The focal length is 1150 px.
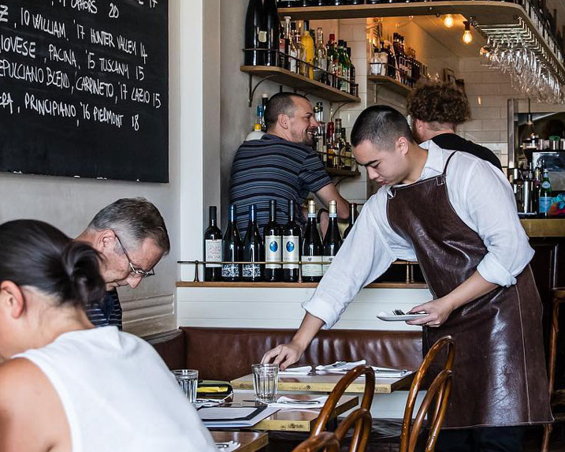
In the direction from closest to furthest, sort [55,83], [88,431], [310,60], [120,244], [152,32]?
[88,431]
[120,244]
[55,83]
[152,32]
[310,60]

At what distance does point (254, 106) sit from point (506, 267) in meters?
3.11

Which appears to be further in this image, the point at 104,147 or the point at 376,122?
the point at 104,147

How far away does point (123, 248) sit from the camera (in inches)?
130

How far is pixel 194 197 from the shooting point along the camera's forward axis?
17.5ft

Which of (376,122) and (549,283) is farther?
(549,283)

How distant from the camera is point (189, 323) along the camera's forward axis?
17.1 ft

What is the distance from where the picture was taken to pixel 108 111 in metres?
4.48

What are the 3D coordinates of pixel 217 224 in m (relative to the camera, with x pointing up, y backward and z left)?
(0.01, -5.45, 0.31)

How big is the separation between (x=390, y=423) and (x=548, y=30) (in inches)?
194

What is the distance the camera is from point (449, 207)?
12.2 ft

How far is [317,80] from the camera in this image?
22.7 feet

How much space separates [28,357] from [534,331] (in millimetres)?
2385

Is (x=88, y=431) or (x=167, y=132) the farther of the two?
(x=167, y=132)

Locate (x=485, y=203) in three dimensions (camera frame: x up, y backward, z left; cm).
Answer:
(7, -365, -64)

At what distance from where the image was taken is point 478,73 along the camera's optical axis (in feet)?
41.0

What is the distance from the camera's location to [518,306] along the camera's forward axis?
3756 millimetres

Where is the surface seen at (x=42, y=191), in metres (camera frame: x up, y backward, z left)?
(0.12, -4.08, 0.85)

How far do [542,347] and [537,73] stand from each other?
4730 millimetres

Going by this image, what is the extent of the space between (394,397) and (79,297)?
2.99m

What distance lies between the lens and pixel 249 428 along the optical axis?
2.95 meters

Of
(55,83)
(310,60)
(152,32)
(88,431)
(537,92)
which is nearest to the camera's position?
(88,431)

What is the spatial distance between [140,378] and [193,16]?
12.1 ft
